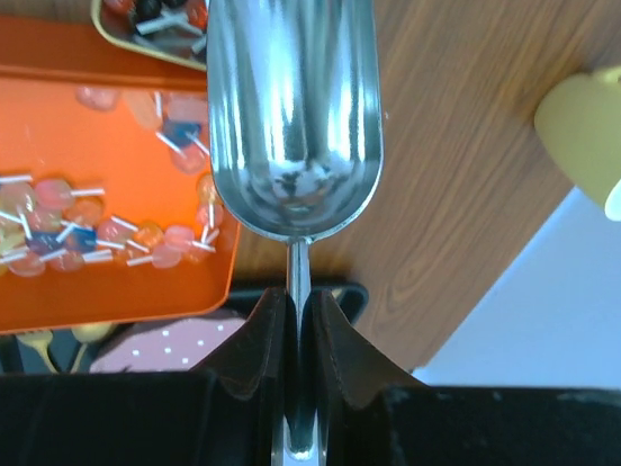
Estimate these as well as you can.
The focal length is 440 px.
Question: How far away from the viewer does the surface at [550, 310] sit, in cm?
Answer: It's roughly 52.0 cm from the lens.

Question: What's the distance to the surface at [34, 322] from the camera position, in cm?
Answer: Its depth is about 29.1 cm.

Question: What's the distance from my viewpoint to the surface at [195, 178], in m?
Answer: Looks like 0.310 m.

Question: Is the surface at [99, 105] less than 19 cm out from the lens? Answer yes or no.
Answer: No

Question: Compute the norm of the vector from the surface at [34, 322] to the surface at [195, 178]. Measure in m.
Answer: The distance is about 0.145 m.

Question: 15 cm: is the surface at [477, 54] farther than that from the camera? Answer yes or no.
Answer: Yes

